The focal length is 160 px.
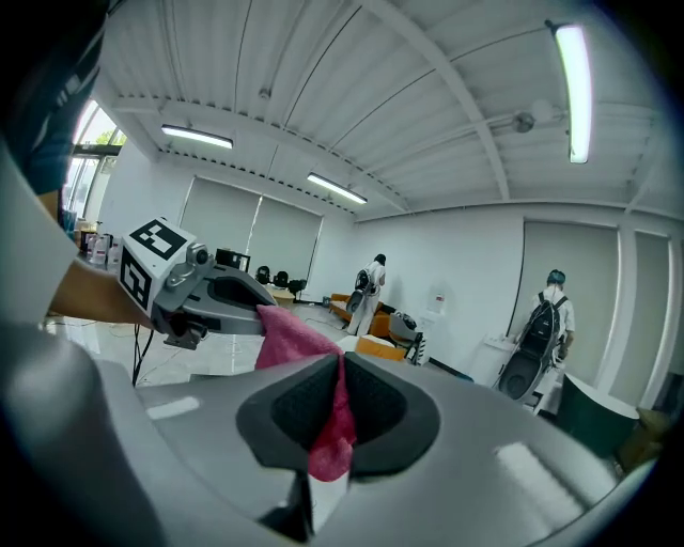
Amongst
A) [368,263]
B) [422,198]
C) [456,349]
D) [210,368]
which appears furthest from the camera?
[368,263]

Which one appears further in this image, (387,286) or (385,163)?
(387,286)

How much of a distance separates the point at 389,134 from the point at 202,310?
246.9 cm

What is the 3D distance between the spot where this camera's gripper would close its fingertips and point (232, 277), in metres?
0.169

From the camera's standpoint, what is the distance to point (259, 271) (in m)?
4.094

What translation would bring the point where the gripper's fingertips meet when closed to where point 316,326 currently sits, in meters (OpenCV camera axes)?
(-0.453, 1.054, 3.173)

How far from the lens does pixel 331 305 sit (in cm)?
428.9

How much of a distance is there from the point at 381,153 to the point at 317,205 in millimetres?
2798

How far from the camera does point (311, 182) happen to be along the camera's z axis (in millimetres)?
3493

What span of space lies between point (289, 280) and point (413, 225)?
11.820 ft

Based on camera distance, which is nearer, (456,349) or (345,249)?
(456,349)

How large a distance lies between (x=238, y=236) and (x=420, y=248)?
14.256 feet

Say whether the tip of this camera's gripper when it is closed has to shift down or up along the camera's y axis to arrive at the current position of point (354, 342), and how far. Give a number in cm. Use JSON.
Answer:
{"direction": "down", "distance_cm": 81.7}

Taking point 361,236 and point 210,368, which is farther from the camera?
point 361,236

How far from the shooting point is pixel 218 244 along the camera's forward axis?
349.6 centimetres

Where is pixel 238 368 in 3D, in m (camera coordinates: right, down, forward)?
(-1.088, 1.031, 1.452)

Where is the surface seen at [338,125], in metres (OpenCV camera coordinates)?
(-0.007, -1.912, 1.658)

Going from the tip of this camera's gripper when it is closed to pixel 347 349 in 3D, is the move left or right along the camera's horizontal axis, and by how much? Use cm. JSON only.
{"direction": "right", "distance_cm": 11.6}

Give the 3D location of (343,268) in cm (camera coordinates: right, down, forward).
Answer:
(15.5, -15.9, 528.7)

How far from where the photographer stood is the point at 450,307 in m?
2.456

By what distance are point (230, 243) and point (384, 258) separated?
147.13 inches

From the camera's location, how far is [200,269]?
0.164m

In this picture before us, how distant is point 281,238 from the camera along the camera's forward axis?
4.323m

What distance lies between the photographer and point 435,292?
8.312 ft

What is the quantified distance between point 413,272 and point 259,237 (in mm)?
3881

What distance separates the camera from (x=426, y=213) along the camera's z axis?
3.128 metres

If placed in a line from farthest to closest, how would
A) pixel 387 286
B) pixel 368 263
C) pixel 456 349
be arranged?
pixel 368 263
pixel 387 286
pixel 456 349
